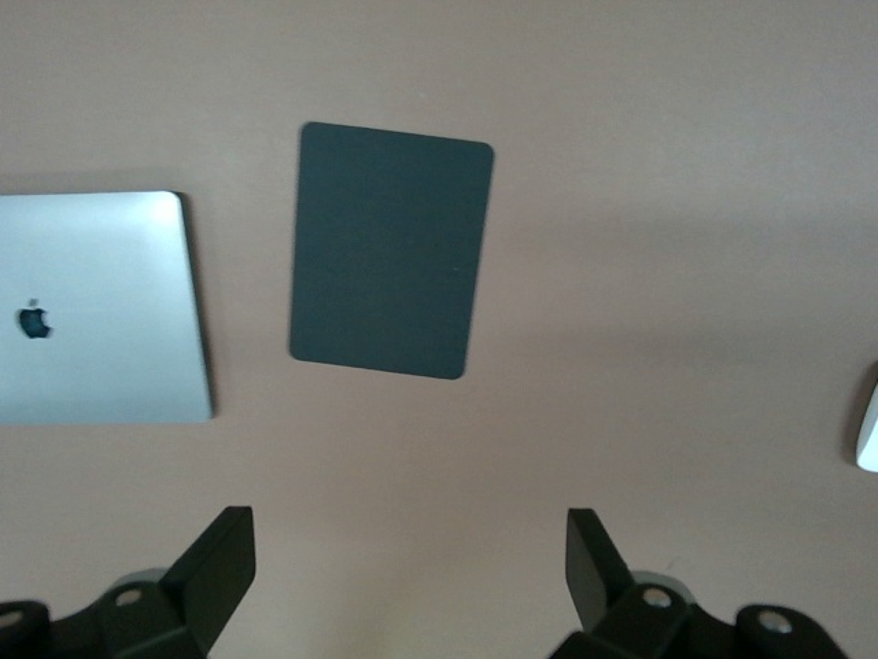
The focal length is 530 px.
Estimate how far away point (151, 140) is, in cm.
44.7
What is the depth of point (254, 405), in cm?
50.7
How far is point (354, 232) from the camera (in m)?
0.46
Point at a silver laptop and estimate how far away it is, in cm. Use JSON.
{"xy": [99, 312], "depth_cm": 47.7}
